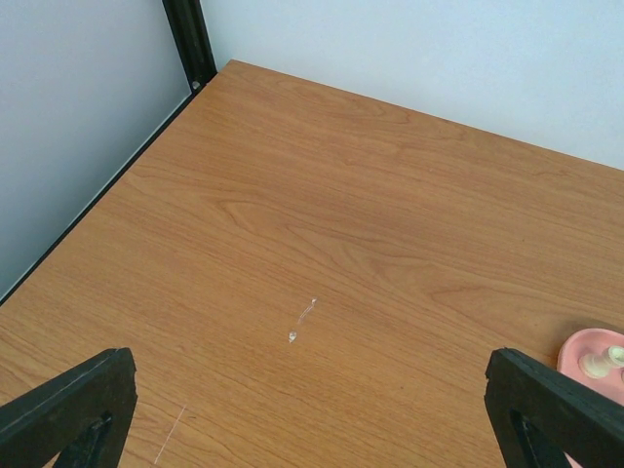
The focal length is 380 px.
Query: Need to know how much deeper point column 158, row 68 is than point column 34, row 131.
Result: Something like 10.9 cm.
Query: Need to know how much deeper point column 55, row 87 is than point column 583, row 315.
Result: Something like 4.6 cm.
Query: What depth would a depth sensor at the camera report for point column 621, row 128?
Result: Somewhere near 34.6 cm.
